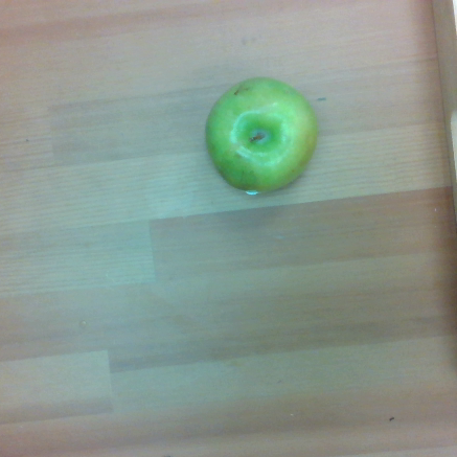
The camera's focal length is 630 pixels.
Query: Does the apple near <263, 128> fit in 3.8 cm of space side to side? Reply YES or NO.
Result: NO
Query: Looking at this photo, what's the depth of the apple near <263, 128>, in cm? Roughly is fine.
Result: 36 cm
